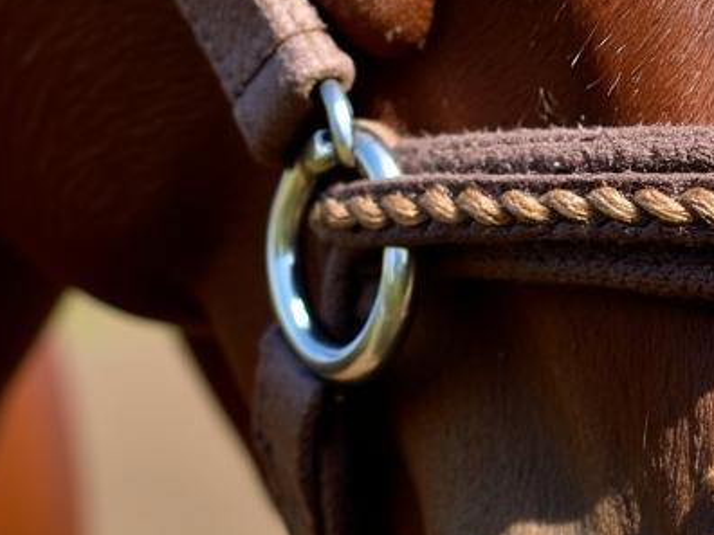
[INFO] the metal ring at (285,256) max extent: 6.1 cm
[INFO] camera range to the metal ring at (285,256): 70.8 cm
